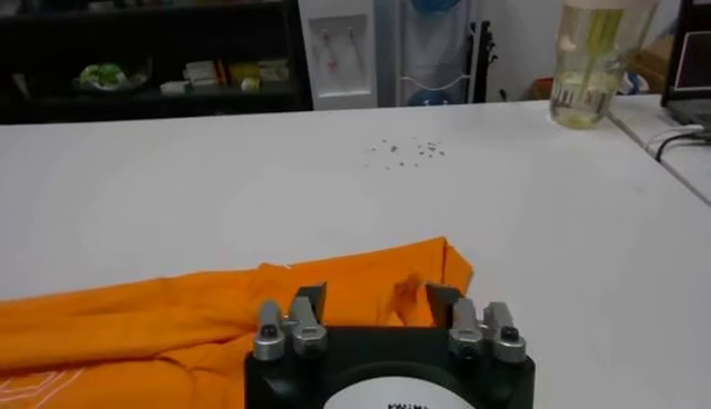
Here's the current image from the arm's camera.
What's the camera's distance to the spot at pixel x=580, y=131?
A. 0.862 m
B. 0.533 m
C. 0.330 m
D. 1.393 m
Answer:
B
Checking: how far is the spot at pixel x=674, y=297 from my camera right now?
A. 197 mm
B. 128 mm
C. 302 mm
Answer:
C
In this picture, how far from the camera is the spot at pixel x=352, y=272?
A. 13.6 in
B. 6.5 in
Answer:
A
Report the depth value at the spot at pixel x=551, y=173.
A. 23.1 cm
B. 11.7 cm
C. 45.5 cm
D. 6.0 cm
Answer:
C
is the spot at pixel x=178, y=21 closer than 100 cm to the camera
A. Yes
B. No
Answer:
B
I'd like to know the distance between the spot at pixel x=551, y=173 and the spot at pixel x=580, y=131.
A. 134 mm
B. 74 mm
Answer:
A
